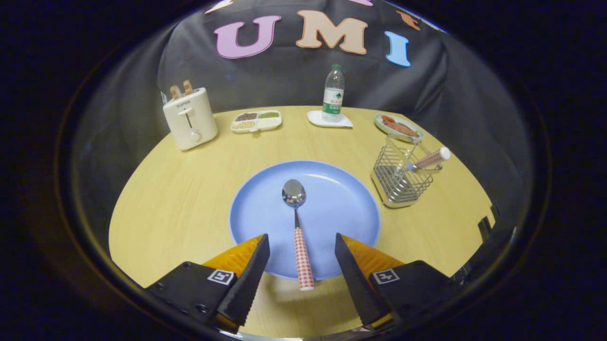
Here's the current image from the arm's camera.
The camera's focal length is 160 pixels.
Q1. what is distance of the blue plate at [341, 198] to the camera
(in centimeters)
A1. 23.6 cm

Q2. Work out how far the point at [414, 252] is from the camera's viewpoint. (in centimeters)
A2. 16.4 cm

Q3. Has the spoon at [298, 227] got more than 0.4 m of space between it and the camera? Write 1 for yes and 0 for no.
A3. 0

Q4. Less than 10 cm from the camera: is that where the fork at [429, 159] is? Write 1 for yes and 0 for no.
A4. 0

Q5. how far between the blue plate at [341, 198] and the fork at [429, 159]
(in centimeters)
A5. 14.6 cm

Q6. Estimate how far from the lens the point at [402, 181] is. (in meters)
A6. 0.200 m

